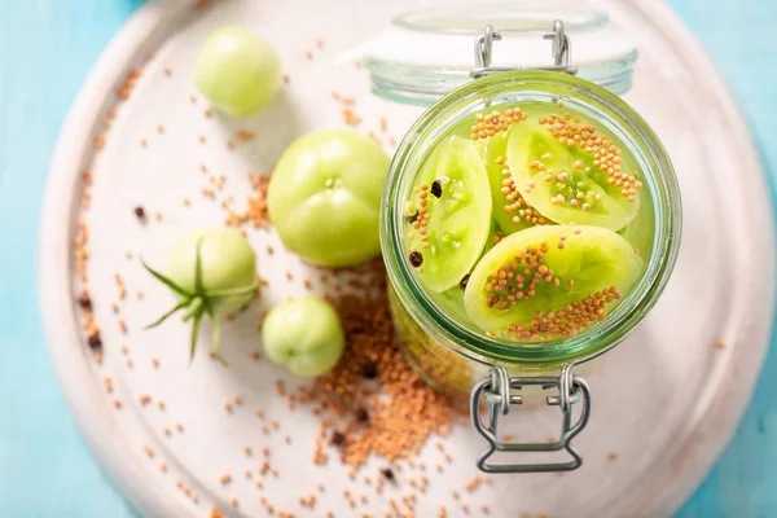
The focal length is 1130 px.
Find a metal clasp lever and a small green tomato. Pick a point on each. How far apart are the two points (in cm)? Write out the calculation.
Metal clasp lever: at (508, 399), depth: about 38.8 cm
Small green tomato: at (329, 197), depth: about 46.4 cm
Offset across the image: about 9.8 cm
Depth offset = 46.4 - 38.8 = 7.6 cm
Straight-line distance = sqrt(offset across the image^2 + depth offset^2) = sqrt(9.8^2 + 7.6^2) = 12.4 cm
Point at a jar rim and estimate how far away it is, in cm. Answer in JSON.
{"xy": [630, 301], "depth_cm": 38.0}
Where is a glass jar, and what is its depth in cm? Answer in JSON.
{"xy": [491, 355], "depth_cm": 38.3}
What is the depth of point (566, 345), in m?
0.381
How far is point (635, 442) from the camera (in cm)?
49.9
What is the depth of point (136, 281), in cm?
51.6
